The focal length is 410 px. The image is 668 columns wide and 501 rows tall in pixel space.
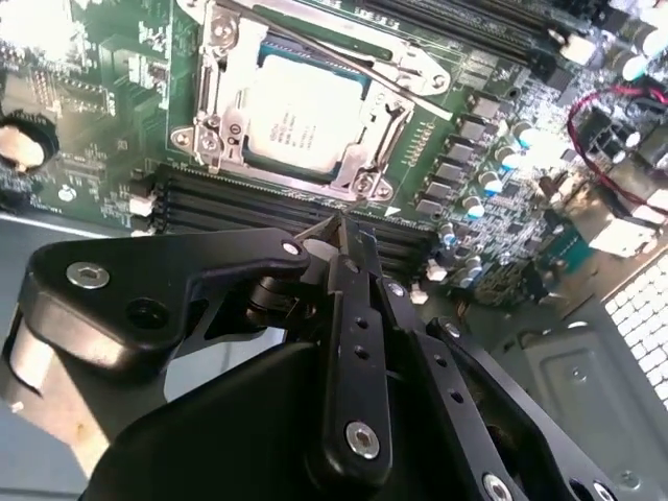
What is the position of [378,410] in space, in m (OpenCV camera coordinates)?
(0.008, 0.027, 0.069)

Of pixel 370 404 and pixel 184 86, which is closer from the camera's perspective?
pixel 370 404

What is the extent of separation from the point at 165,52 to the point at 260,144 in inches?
1.89

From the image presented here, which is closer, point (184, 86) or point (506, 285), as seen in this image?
point (184, 86)

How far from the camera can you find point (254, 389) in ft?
0.231

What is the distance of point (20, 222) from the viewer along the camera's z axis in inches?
7.84

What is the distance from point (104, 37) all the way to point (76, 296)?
129mm

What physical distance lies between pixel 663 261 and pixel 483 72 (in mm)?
114

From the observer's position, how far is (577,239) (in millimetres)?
212

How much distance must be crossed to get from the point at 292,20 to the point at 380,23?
31mm

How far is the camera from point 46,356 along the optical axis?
65mm

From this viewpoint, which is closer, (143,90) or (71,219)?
(143,90)

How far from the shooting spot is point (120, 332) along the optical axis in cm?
6.2

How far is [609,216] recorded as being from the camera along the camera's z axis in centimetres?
17.8

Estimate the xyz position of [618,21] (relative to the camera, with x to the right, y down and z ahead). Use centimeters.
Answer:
(9.1, -7.3, 13.1)

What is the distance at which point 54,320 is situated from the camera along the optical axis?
6.3 centimetres

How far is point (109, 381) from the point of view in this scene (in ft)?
0.211
